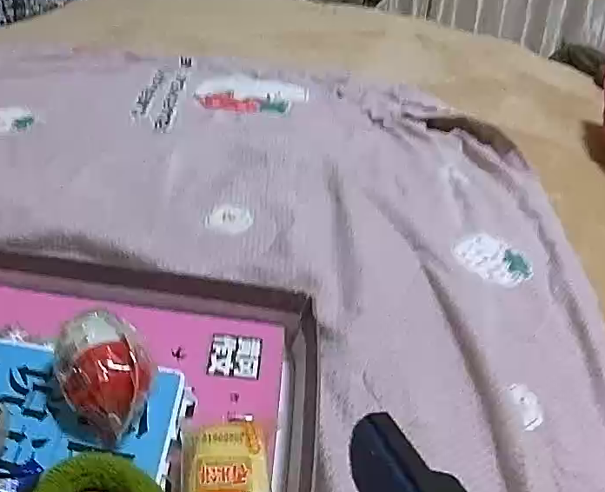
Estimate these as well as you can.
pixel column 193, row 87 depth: 26.0 inches
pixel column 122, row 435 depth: 10.4 inches
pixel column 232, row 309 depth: 13.6 inches
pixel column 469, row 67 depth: 40.9 inches
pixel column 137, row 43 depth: 33.4 inches
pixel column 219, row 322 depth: 13.5 inches
